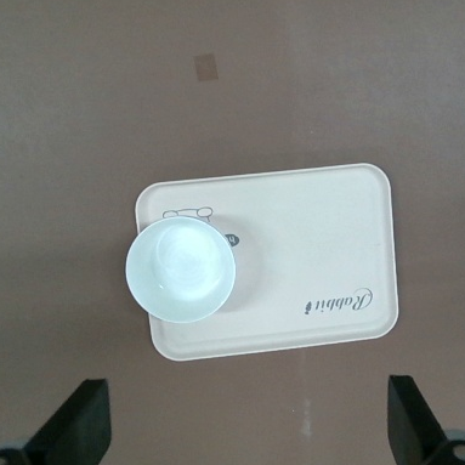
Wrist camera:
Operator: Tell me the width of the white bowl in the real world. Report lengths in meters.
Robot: 0.120
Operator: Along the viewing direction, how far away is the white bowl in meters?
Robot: 0.557
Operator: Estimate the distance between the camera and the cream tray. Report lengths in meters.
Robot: 0.582
